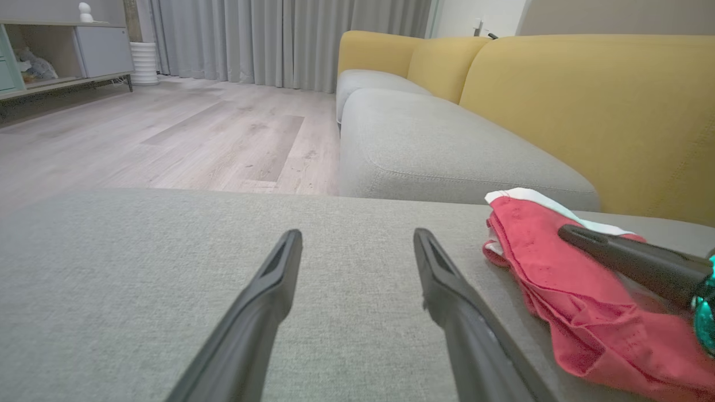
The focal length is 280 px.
Prompt: Locate the pale wood floor with one point.
Response: (177, 133)

Prompt: Point to the garment.
Response: (563, 284)

